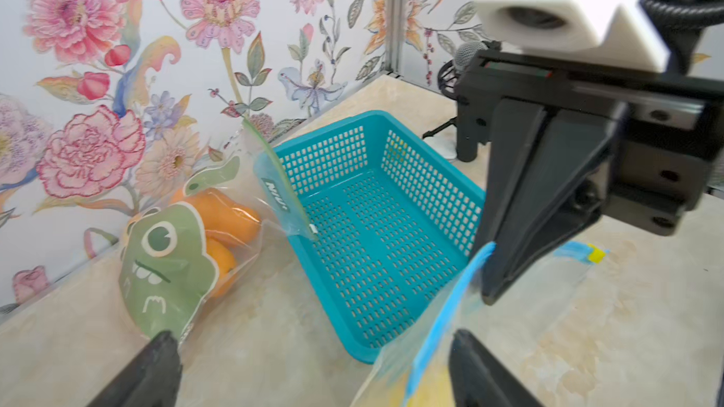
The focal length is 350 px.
For alignment with the zipper at (448, 308), is a left correction of the hand required?
A: Yes
B: No
B
How far must I push the gripper forward so the fingertips line up with the zipper at (448, 308)?
A: 4.1 cm
B: 6.2 cm
C: 9.2 cm
D: 2.8 cm
D
